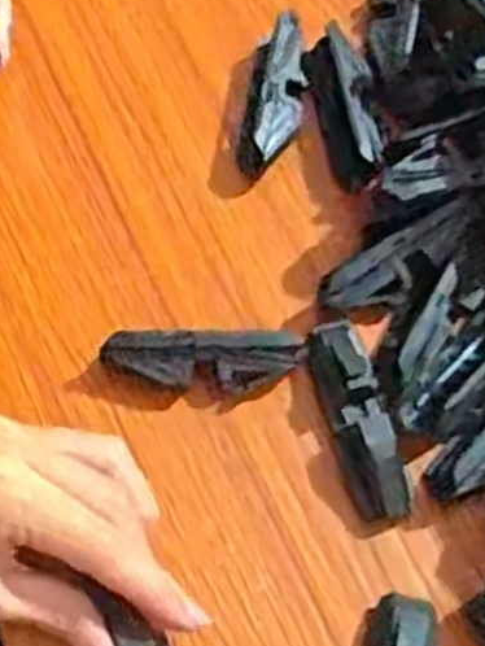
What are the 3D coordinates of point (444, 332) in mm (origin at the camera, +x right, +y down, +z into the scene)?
(72, 4, 384)

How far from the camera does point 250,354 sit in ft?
1.224

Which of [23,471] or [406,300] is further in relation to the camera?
[406,300]

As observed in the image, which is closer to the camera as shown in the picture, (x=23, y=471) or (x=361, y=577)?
(x=23, y=471)

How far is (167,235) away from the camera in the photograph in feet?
1.356

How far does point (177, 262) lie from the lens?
1.341 feet

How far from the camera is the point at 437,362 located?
380 millimetres

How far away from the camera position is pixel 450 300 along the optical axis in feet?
1.270

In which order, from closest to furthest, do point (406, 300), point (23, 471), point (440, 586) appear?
1. point (23, 471)
2. point (440, 586)
3. point (406, 300)

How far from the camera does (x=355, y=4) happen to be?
1.517 feet

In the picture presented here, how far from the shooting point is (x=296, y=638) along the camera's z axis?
35.3 centimetres

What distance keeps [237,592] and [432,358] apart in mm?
108

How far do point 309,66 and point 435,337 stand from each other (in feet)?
0.456

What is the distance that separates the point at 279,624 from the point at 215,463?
0.060 meters

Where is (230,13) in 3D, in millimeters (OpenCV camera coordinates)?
(-6, -137, 462)

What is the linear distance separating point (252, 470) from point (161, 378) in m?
0.047

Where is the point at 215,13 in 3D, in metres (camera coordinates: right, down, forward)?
(-0.012, -0.137, 0.462)

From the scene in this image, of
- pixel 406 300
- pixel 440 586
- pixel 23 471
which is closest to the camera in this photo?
pixel 23 471

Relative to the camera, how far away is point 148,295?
0.402 meters

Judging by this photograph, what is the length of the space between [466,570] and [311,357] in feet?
0.297

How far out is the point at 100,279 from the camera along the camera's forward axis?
40.6 centimetres

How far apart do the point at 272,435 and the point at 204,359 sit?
0.123ft

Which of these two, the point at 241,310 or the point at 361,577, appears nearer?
the point at 361,577
